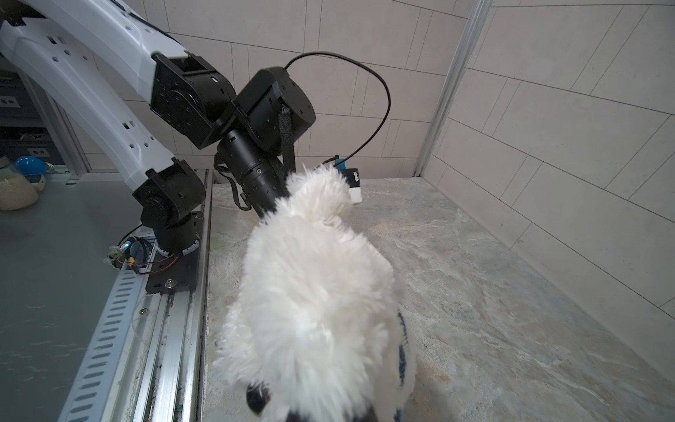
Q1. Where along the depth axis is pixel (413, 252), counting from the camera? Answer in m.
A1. 0.543 m

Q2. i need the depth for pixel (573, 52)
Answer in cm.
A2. 49.5 cm

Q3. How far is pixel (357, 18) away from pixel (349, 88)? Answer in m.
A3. 0.147 m

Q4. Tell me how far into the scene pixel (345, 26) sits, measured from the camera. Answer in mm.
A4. 604 mm

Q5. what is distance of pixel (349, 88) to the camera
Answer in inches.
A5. 27.2 in

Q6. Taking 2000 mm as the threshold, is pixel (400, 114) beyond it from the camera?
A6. no

